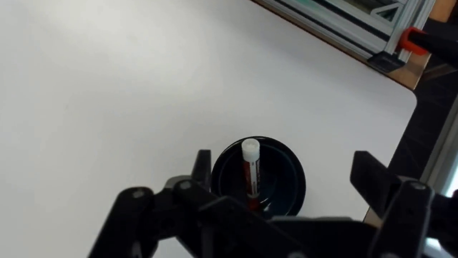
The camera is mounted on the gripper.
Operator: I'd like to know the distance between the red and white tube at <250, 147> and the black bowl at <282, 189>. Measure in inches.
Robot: Somewhere around 3.5 inches.
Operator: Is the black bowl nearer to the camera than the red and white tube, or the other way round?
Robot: The red and white tube, by the look of it.
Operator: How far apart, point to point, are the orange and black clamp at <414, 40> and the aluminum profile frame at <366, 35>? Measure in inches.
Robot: About 2.4 inches.
